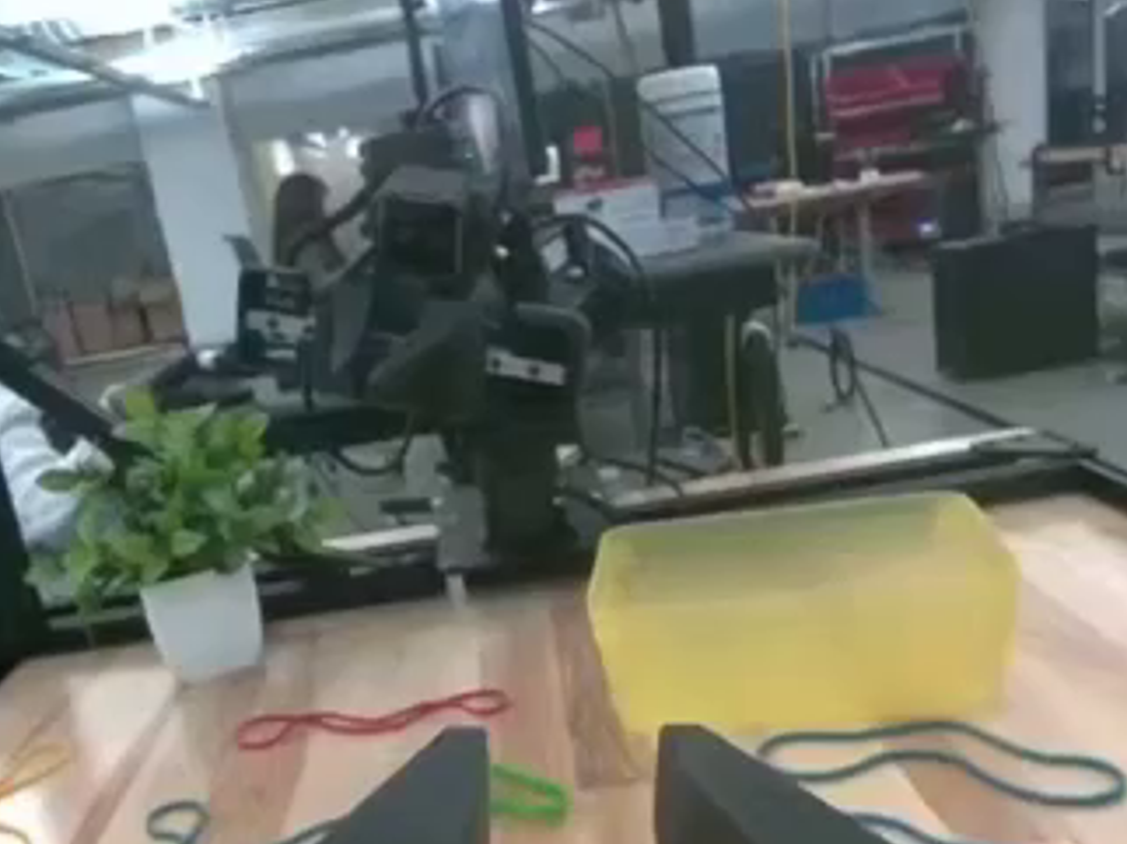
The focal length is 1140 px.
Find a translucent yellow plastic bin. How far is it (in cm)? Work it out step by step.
Position in the image: (792, 618)
Edge pixels: (599, 640), (1014, 596)
Span in the image = √((1014 - 599)² + (640 - 596)²) = 417 px
Physical span ≈ 17.5 cm
Distance = focal length · physical span / span in the image = 1140 · 17.5 / 417 = 47.8 cm
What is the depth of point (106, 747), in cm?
62.1
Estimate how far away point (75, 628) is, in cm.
78.0
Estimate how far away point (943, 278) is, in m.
4.228
